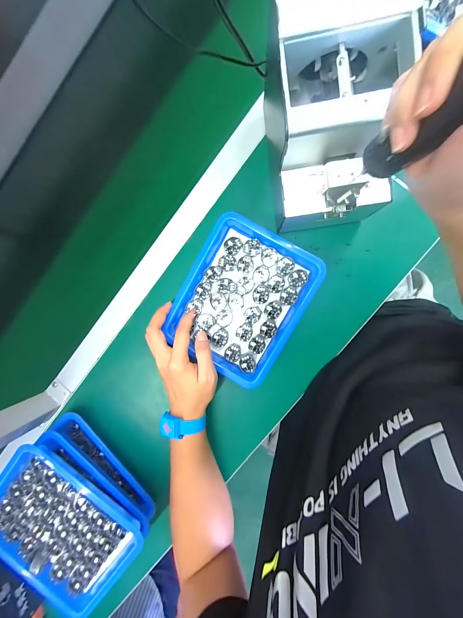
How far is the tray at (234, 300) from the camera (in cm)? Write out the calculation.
Opposite edges: (295, 244), (219, 374)
Actual size ≈ 22.5 cm
Apparent size = √((295 - 219)² + (374 - 244)²) = 151 px
Focal length ≈ 240 px
Depth = focal length · actual size / apparent size = 240 · 22.5 / 151 = 35.8 cm
